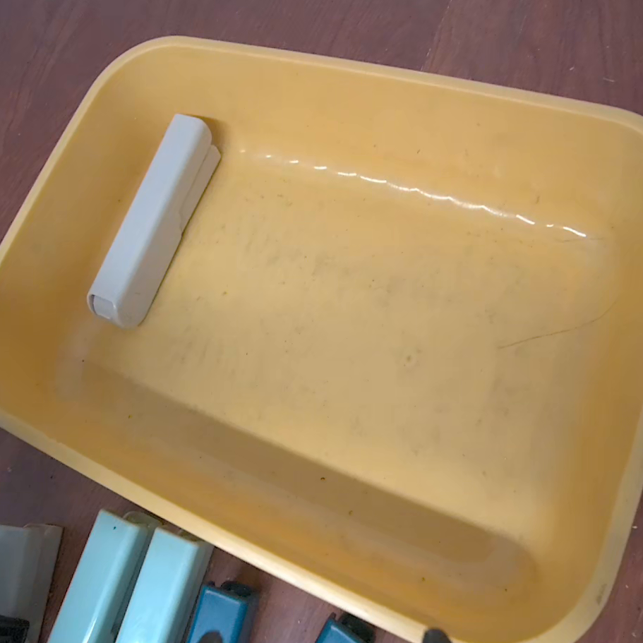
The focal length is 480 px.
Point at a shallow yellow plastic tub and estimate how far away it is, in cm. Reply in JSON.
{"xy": [380, 395], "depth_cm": 28.5}
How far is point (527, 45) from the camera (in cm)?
33.6
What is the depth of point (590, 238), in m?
0.284
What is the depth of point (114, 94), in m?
0.312
